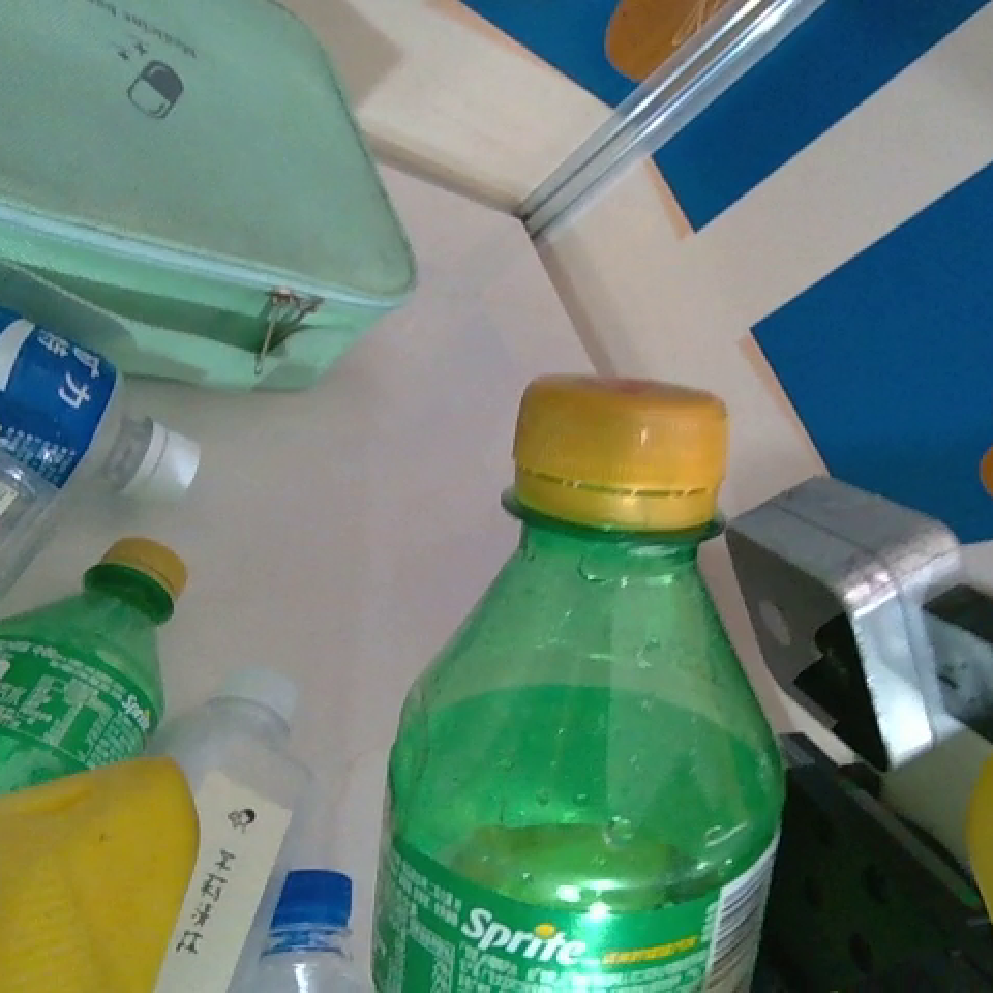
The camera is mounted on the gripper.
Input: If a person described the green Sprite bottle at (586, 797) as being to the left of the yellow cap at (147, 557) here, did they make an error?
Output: yes
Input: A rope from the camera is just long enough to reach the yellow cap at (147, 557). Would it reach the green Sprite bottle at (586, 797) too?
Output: yes
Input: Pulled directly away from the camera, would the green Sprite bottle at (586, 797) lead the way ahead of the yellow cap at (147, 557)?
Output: no
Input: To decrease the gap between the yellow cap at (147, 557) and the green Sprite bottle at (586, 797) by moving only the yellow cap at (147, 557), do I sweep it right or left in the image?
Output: right
